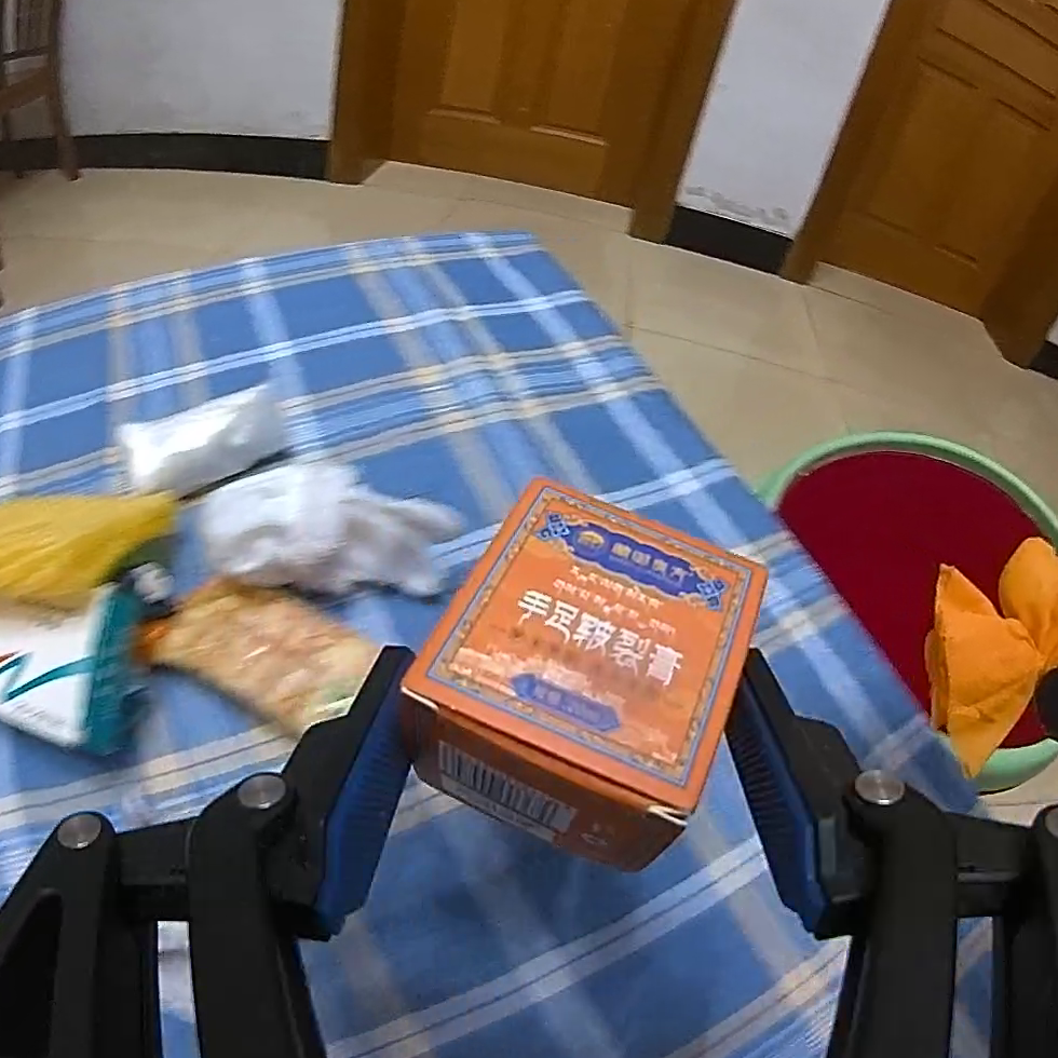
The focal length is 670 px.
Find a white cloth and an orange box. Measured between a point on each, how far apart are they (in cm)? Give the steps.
White cloth: pixel (296, 524), depth ≈ 19.8 cm
Orange box: pixel (572, 685), depth ≈ 8.8 cm
Difference across the image ≈ 9.1 cm
Depth difference = 19.8 - 8.8 = 11.0 cm
Total distance = √(difference across the image² + depth difference²) = √(9.1² + 11.0²) = 14.3 cm
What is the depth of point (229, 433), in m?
0.238
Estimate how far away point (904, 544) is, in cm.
45.6
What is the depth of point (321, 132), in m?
1.575
